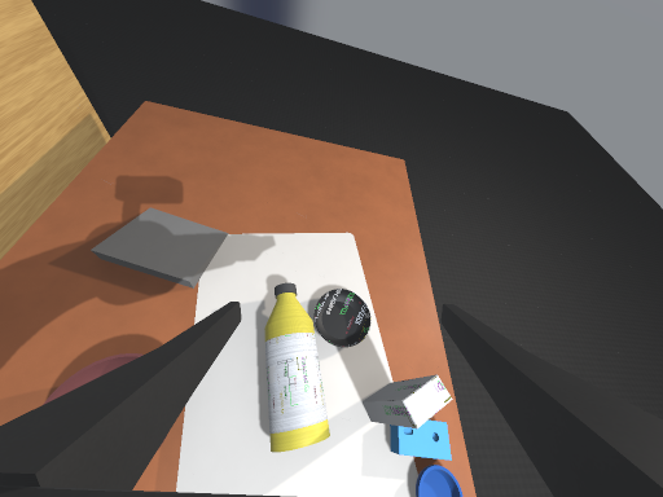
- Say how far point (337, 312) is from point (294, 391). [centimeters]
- 14 cm
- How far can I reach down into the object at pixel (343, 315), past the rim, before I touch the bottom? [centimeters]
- 2 cm
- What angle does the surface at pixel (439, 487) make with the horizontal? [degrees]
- 0°
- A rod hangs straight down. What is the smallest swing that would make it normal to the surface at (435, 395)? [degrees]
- 0°
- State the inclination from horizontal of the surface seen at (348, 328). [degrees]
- 1°
